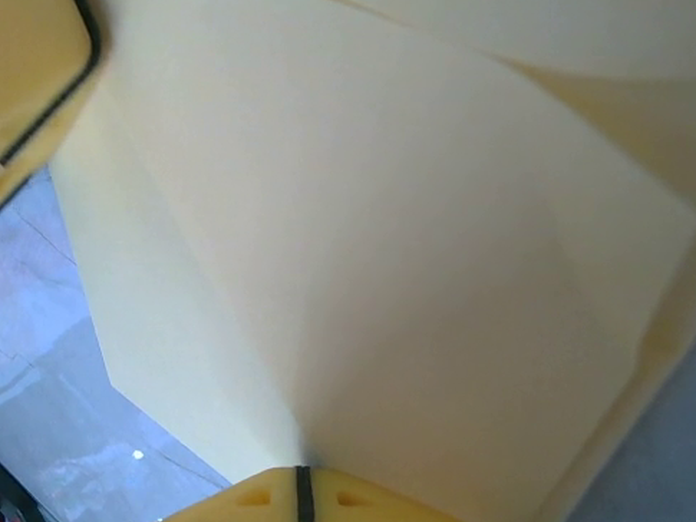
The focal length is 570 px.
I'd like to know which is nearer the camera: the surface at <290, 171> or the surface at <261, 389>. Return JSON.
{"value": "surface at <290, 171>"}

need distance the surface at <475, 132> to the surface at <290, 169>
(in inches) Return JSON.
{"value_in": 0.9}

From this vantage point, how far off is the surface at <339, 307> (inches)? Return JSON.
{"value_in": 2.7}

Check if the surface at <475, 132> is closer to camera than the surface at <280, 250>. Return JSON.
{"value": true}

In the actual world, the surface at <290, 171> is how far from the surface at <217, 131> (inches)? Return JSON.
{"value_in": 0.5}

